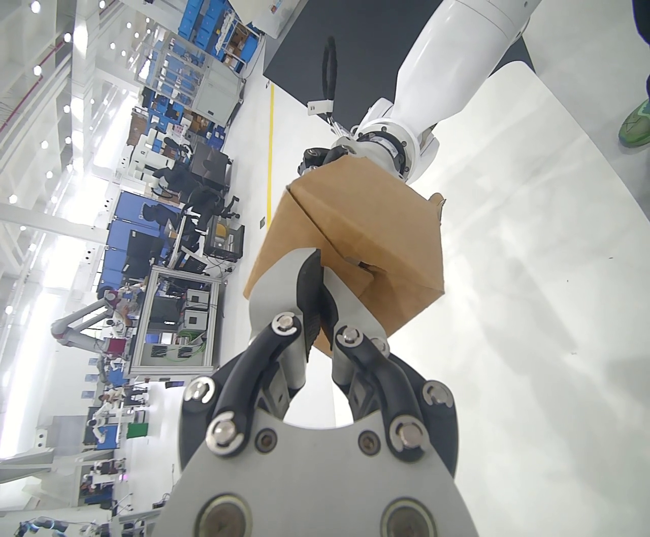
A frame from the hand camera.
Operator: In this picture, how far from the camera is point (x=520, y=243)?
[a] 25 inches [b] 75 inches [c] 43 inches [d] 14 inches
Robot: d
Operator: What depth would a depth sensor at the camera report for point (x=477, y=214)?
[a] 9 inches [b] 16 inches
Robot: b
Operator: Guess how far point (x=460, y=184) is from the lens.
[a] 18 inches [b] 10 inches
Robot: a
